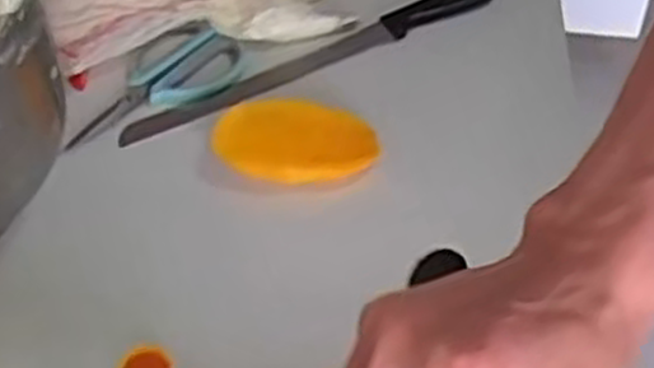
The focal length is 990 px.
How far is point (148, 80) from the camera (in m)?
0.82
